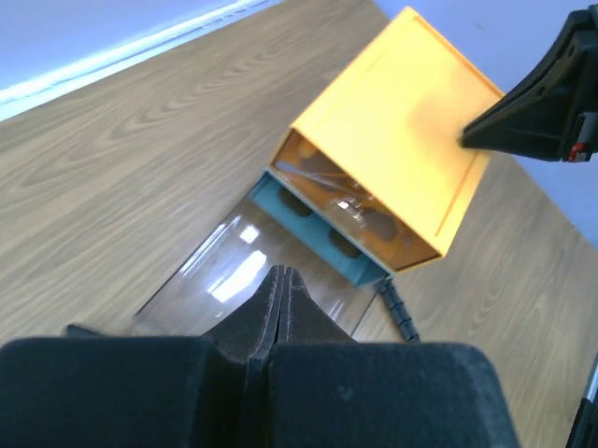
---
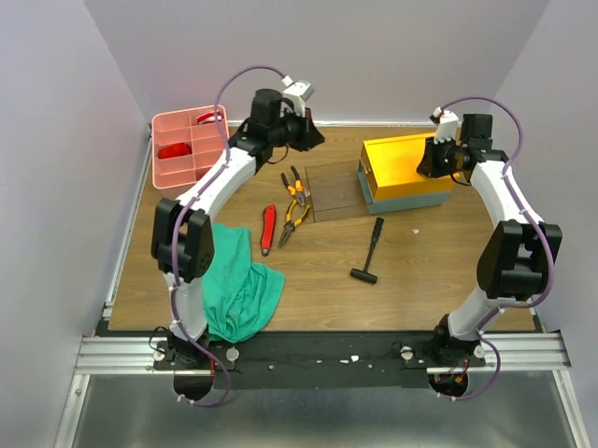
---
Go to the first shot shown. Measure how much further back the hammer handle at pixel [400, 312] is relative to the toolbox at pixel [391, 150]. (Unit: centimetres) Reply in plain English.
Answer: My estimate is 10.7 cm.
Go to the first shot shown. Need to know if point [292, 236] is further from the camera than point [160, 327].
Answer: yes
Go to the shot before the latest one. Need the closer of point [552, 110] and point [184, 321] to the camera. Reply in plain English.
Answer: Point [552, 110] is nearer the lens.
